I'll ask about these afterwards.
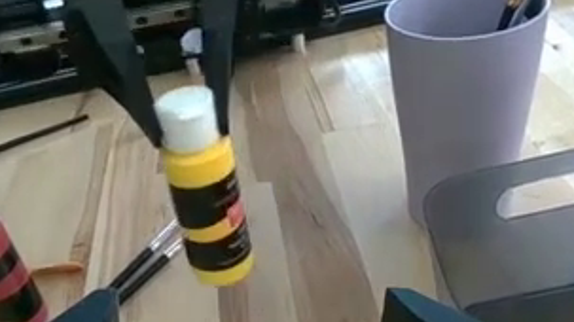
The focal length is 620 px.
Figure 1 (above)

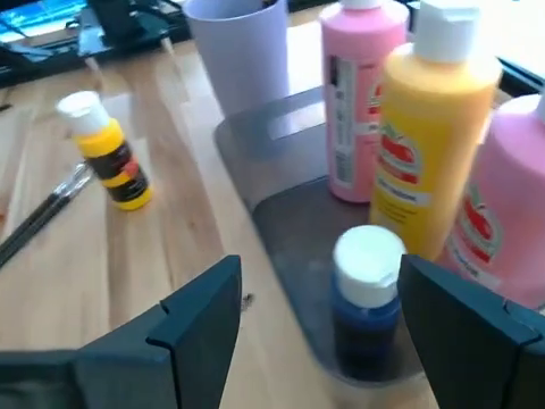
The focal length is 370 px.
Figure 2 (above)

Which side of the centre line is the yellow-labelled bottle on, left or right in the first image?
left

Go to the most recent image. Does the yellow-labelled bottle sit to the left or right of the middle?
left

